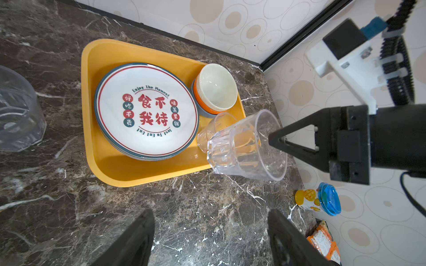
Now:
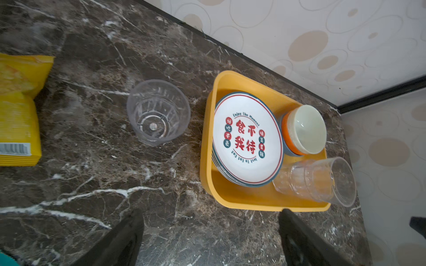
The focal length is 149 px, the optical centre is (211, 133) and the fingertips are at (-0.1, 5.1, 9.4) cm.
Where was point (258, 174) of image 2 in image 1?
[174, 143]
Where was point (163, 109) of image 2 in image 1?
[20, 102]
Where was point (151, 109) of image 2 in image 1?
[3, 106]
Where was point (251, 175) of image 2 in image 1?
[166, 146]
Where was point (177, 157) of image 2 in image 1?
[64, 154]
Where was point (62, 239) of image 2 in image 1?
out of view
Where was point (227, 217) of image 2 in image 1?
[150, 196]
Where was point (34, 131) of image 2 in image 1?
out of view
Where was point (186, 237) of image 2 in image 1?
[98, 235]
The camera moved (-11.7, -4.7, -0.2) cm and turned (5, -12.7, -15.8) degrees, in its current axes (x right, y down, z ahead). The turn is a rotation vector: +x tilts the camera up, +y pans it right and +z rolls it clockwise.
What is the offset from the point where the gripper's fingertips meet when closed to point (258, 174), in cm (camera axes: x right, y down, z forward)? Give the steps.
Same point in image 1: (174, 143)
Lens distortion: small
Without the rotation = (174, 143) rotated by (-5, 12.7, 15.8) degrees = (204, 150)
Disparity in x = 204 - 258 = -54 px
Pixels from centre = 204 - 211 = -7 px
Depth = (focal length · move right - pixels from centre · move ahead) / disparity = (149 · (-11.7) - (-7) · (-0.2)) / (-54) = (-1743.3 - 1.4) / (-54) = -1744.7 / (-54) = 32.3 cm
Right of the camera ≈ 10.1 cm
Down from the camera ≈ 8.4 cm
From the fingertips = (right, down, depth) - fingertips = (10.1, 8.4, 32.3) - (-0.1, 5.1, 9.4) = (10.2, 3.3, 22.9) cm
Would the fingertips close on that exact spot? no
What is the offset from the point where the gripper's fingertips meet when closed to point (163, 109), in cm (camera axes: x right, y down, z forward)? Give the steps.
Same point in image 1: (20, 102)
Lens distortion: small
Without the rotation = (20, 102) rotated by (-5, 12.7, 15.8) degrees = (101, 84)
Disparity in x = 101 - 163 = -62 px
Pixels from centre = 101 - 211 = -110 px
Depth = (focal length · move right - pixels from centre · move ahead) / disparity = (149 · (-11.7) - (-110) · (-0.2)) / (-62) = (-1743.3 - 22) / (-62) = -1765.3 / (-62) = 28.5 cm
Right of the camera ≈ -9.2 cm
Down from the camera ≈ -4.2 cm
From the fingertips = (right, down, depth) - fingertips = (-9.2, -4.2, 28.5) - (-0.1, 5.1, 9.4) = (-9.1, -9.3, 19.1) cm
Would the fingertips close on that exact spot? no
